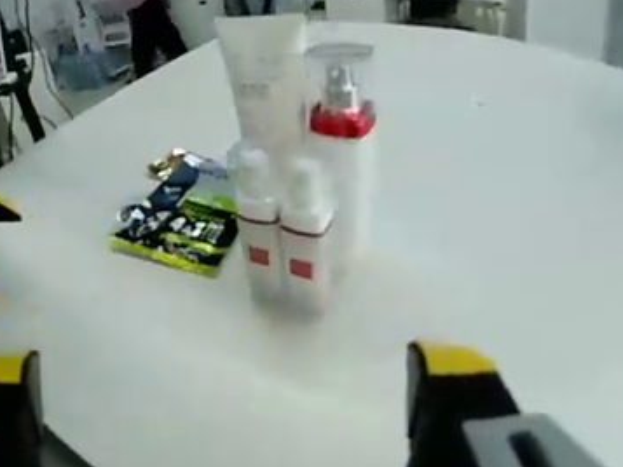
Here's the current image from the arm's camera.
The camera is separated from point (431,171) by 15.1 inches.
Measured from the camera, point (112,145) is 18.5 inches away.
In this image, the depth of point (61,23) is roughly 102.3 inches.
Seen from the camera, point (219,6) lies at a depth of 87.9 inches.
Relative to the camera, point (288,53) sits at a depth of 7.7 inches.
